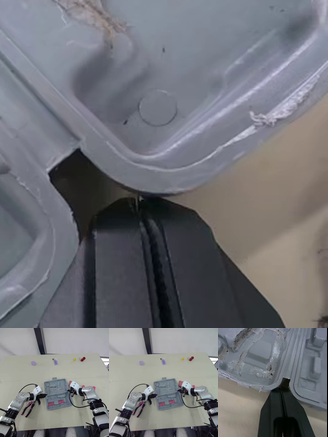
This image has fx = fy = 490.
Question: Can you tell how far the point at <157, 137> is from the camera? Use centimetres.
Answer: 10.2

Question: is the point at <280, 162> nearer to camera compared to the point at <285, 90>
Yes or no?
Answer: no

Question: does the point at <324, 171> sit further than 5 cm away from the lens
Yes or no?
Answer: yes

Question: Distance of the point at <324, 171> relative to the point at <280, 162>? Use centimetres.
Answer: 1.1

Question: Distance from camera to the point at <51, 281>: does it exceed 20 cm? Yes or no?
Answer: no

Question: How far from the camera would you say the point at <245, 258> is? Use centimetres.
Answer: 11.1

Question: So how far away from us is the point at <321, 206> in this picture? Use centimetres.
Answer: 11.8

